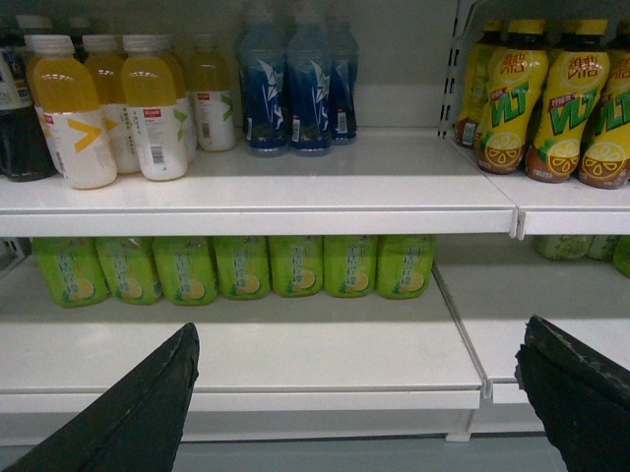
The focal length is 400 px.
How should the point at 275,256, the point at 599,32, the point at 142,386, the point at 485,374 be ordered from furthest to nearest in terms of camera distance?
1. the point at 275,256
2. the point at 485,374
3. the point at 599,32
4. the point at 142,386

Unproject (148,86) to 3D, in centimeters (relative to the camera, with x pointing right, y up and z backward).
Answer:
(-22.1, 20.0, -49.9)

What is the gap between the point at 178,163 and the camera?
555mm

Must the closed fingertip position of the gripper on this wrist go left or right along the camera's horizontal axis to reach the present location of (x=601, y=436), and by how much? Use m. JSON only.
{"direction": "right", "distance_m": 0.044}

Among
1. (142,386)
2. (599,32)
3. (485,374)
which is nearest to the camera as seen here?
(142,386)

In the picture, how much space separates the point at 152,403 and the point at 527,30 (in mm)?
619

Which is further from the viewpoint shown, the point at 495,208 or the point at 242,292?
the point at 242,292

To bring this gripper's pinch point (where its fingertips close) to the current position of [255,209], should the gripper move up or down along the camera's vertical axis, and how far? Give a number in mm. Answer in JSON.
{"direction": "up", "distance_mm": 63}

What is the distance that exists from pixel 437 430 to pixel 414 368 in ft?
0.508

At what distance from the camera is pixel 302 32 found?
59.4cm

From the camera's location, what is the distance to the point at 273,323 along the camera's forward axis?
687 mm

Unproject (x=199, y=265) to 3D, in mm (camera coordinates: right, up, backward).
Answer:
(-212, -39, -678)

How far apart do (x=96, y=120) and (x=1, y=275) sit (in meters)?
0.539

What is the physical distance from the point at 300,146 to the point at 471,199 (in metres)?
0.290

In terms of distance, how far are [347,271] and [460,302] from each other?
0.721 feet

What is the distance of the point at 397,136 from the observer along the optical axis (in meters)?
0.774

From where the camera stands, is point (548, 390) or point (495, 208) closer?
point (548, 390)

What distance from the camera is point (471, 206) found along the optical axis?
496 millimetres

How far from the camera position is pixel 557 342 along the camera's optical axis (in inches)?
3.37

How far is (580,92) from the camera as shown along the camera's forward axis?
502 millimetres

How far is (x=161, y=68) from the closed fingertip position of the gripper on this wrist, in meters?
0.520

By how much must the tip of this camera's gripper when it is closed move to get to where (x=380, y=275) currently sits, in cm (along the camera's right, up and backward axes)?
(9.8, -3.9, -62.1)

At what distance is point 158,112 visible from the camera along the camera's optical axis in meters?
0.511

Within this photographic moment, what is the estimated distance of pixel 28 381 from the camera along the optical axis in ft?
1.926

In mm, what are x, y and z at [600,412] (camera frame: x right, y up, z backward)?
(52, -32, -73)

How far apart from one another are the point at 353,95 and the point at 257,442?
0.659 m

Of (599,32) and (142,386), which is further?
(599,32)
